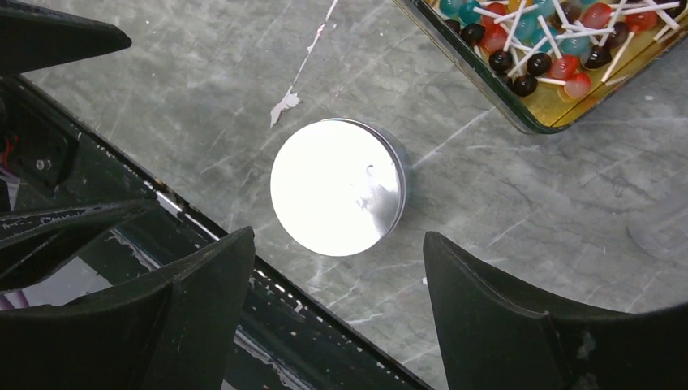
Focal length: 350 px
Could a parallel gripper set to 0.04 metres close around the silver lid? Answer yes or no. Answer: no
